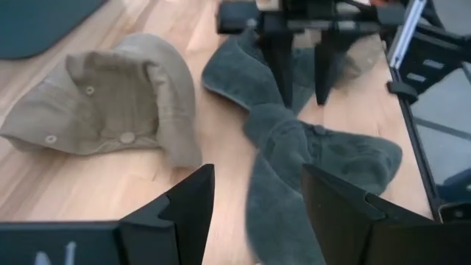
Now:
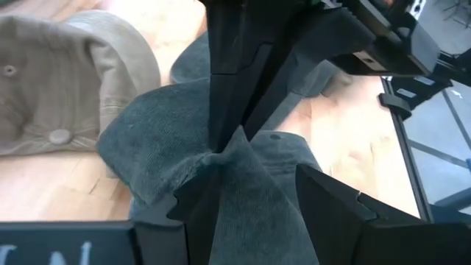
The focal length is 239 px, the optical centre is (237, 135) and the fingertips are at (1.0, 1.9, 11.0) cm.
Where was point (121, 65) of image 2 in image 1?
[170, 80]
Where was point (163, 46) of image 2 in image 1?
[192, 56]
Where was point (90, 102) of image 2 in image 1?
[145, 110]
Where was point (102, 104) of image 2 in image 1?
[160, 111]
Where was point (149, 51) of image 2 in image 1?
[183, 62]
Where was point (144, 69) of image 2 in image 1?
[182, 79]
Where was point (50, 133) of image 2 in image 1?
[121, 135]
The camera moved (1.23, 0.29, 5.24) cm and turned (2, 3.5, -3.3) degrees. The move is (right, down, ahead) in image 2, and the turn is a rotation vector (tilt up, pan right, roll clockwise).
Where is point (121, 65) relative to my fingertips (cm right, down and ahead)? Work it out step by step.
Match in image 1: (170, 80)
Lens distortion: small
Corrected for the turn = (170, 80) rotated by (-2, -3.5, 3.3) degrees = (158, 84)
Shift in x = 158 - 121 = 37 px
Pixels from centre = 158 - 237 = -79 px
Depth = (focal length · move right - pixels from centre · move ahead) / shift = (239 · 1.23 - (-79) · 5.24) / 37 = (293.97 - (-413.96)) / 37 = 707.93 / 37 = 19.1 cm
Right of the camera = (x - centre x) · depth / focal length = (121 - 237) · 19.1 / 239 = -9.3 cm
Down from the camera = (y - centre y) · depth / focal length = (65 - 135) · 19.1 / 239 = -5.6 cm
Offset = (right, down, depth) - fingertips = (-9.3, -5.6, 19.1) - (1.0, 1.9, 11.0) = (-10.3, -7.5, 8.1) cm
Between the fingers? no
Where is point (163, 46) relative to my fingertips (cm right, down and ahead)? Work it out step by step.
Match in image 1: (192, 56)
Lens distortion: small
Corrected for the turn = (192, 56) rotated by (-2, -3.5, 3.3) degrees = (182, 61)
Shift in x = 182 - 163 = 19 px
Pixels from centre = 182 - 237 = -55 px
Depth = (focal length · move right - pixels from centre · move ahead) / shift = (239 · 1.23 - (-55) · 5.24) / 19 = (293.97 - (-288.2)) / 19 = 582.17 / 19 = 30.6 cm
Right of the camera = (x - centre x) · depth / focal length = (163 - 237) · 30.6 / 239 = -9.5 cm
Down from the camera = (y - centre y) · depth / focal length = (46 - 135) · 30.6 / 239 = -11.4 cm
Offset = (right, down, depth) - fingertips = (-9.5, -11.4, 30.6) - (1.0, 1.9, 11.0) = (-10.5, -13.3, 19.6) cm
Between the fingers? no
